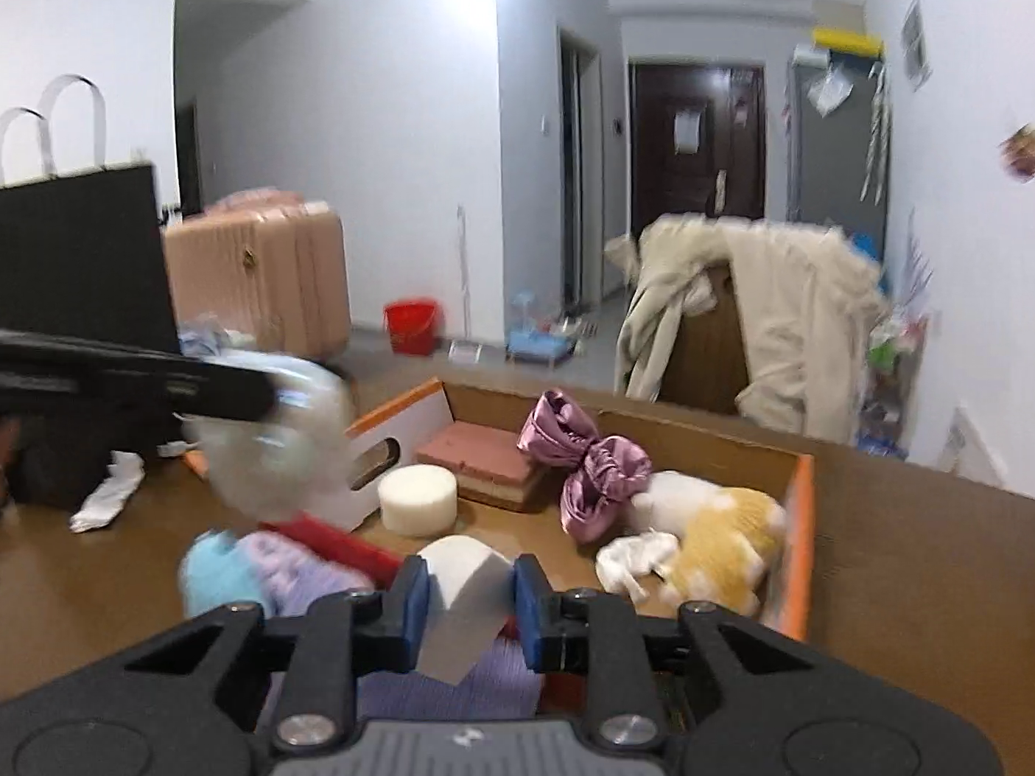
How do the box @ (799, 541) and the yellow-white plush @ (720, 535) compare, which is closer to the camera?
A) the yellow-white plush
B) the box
B) the box
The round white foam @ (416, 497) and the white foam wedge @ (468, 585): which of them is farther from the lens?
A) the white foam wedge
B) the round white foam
B) the round white foam
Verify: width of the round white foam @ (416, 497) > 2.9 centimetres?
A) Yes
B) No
A) Yes
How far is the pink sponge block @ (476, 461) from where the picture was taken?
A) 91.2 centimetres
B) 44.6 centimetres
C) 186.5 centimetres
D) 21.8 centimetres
B) 44.6 centimetres
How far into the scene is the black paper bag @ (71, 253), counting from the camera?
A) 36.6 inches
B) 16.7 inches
B) 16.7 inches
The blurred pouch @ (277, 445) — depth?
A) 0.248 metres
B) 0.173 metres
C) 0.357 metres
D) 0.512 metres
B) 0.173 metres
